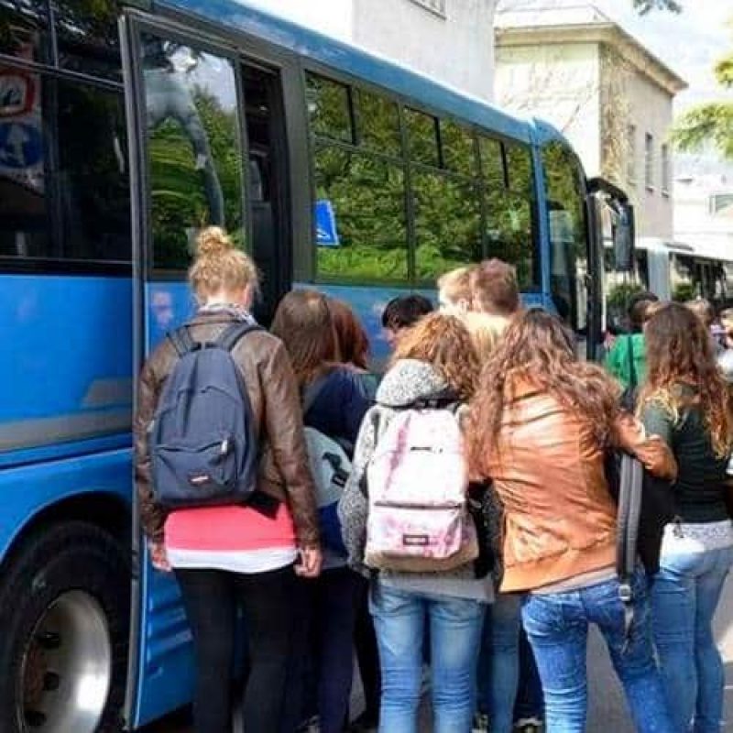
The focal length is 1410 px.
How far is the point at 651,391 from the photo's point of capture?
5102 millimetres

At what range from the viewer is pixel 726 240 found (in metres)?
58.7

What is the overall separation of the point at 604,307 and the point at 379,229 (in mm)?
6338

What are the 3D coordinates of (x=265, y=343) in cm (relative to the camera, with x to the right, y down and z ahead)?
(-34, -8, 473)

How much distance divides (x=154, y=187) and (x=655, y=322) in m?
2.04

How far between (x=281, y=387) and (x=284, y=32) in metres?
3.14

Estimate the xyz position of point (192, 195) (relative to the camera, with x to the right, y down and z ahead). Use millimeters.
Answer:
(-739, -727, 6000)

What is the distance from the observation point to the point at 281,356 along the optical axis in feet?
15.5

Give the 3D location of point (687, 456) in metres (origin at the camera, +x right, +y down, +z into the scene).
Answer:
(1.15, 0.32, 5.06)

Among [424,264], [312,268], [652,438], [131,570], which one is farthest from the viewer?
[424,264]

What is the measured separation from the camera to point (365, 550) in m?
4.70

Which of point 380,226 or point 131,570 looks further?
point 380,226

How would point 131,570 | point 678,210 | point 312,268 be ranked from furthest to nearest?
point 678,210 → point 312,268 → point 131,570

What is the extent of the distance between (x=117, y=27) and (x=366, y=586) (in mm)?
2386

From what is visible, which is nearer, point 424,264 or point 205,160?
point 205,160

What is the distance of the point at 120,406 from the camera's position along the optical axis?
5.53 meters

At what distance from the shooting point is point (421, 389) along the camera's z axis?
4.68m

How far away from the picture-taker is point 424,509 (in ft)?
14.9

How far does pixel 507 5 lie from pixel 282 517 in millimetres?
25909

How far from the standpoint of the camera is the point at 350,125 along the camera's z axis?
8.04 metres

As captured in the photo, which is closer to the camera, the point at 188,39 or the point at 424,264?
the point at 188,39

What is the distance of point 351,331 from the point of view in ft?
17.9

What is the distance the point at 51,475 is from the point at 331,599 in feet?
3.78
